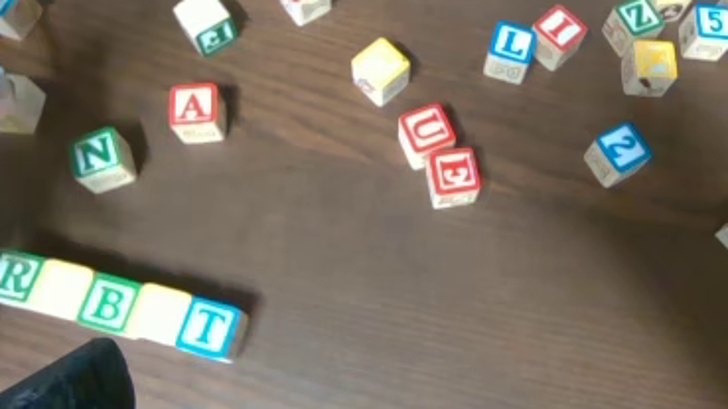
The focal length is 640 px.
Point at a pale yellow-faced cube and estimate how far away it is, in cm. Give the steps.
Position in the image: (379, 64)
Edge pixels: (361, 90), (400, 51)
Span in pixels = √((400 - 361)² + (90 - 51)²) = 55 px
Real span ≈ 3.9 cm
Depth = focal length × real span / span in pixels = 640 × 3.9 / 55 = 45.4 cm
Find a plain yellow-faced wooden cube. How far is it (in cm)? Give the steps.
Position in the image: (160, 309)
Edge pixels: (150, 339), (168, 287)
Span in pixels = √((168 - 150)² + (339 - 287)²) = 55 px
Real span ≈ 3.1 cm
Depth = focal length × real span / span in pixels = 640 × 3.1 / 55 = 36.1 cm
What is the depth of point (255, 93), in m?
0.466
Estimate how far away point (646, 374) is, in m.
0.410
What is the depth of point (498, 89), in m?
0.482
